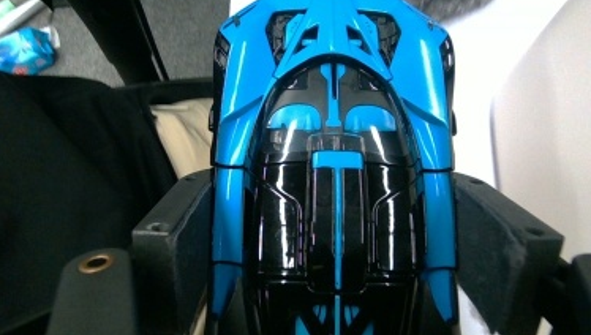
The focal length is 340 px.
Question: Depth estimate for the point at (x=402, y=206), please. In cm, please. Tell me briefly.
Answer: The point at (x=402, y=206) sits about 7.8 cm away.

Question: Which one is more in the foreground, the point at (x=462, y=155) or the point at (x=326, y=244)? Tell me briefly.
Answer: The point at (x=326, y=244) is the nearer one.

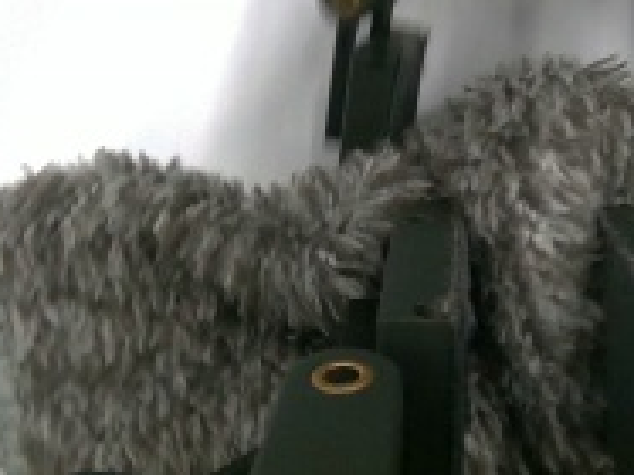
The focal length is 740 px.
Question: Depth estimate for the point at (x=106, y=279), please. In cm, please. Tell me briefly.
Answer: The point at (x=106, y=279) sits about 9.9 cm away.

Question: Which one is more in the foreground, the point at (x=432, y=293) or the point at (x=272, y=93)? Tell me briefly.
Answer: The point at (x=432, y=293) is the nearer one.

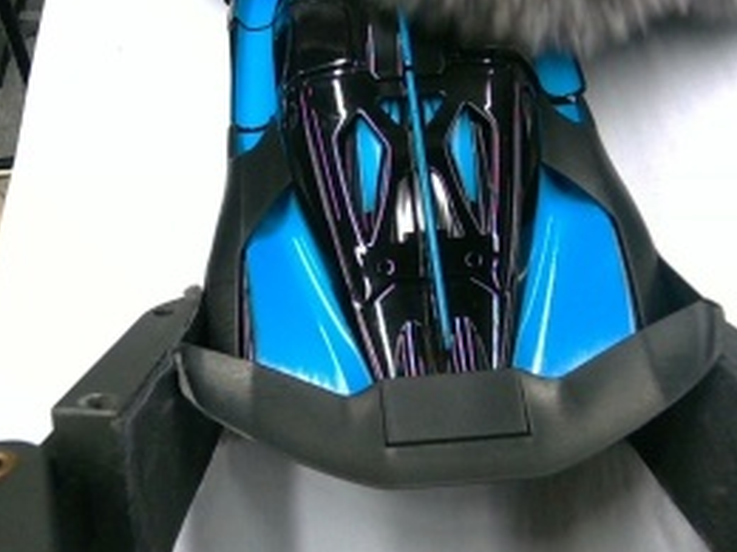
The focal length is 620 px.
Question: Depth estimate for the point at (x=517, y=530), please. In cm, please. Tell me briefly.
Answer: The point at (x=517, y=530) sits about 9.5 cm away.

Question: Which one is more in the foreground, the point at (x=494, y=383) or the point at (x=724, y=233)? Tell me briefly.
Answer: The point at (x=494, y=383) is the nearer one.

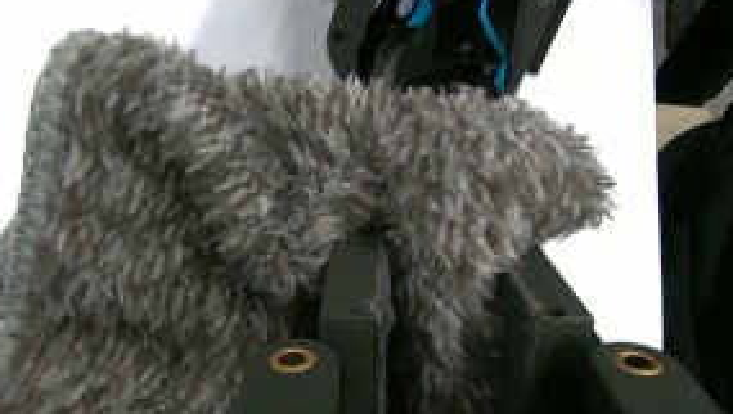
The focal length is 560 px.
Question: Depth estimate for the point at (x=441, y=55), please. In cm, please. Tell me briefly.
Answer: The point at (x=441, y=55) sits about 13.3 cm away.

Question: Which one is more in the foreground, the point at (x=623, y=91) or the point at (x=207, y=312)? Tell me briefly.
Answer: The point at (x=207, y=312) is the nearer one.

